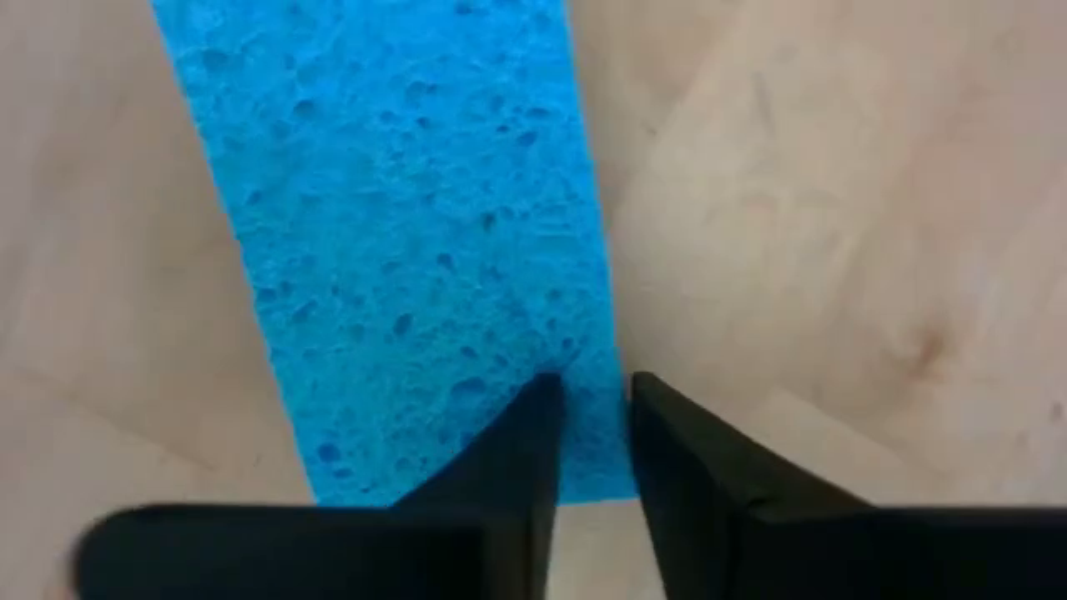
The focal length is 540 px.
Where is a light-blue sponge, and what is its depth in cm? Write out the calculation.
Location: (387, 115)
Edge pixels: (249, 273), (597, 212)
Span in pixels = √((597 - 249)² + (273 - 212)²) = 353 px
True span ≈ 6.4 cm
Distance = focal length · true span / span in pixels = 540 · 6.4 / 353 = 9.8 cm
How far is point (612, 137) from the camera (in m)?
0.098
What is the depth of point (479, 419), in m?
0.107
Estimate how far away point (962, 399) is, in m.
0.114
